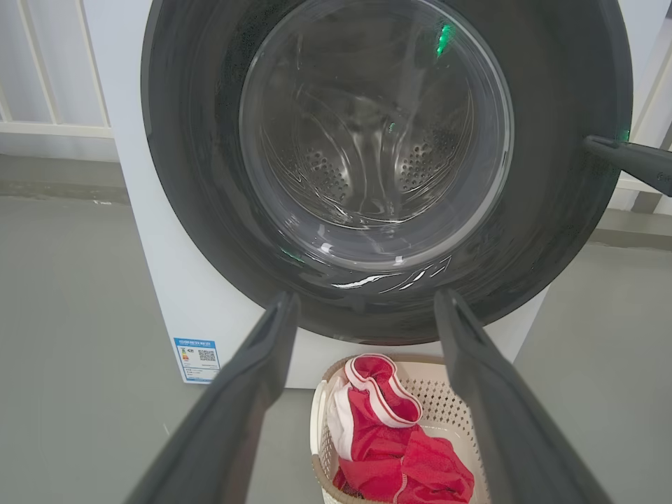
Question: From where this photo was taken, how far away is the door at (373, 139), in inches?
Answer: The distance from the camera to the door at (373, 139) is 17.0 in.

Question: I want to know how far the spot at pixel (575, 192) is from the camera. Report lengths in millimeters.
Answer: Seen from the camera, the spot at pixel (575, 192) lies at a depth of 342 mm.

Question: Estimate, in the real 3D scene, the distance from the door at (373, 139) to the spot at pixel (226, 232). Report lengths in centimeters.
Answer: A string stretched from the door at (373, 139) to the spot at pixel (226, 232) would measure 21.8 cm.

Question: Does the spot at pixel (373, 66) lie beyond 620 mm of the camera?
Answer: No

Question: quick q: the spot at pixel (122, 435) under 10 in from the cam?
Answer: No

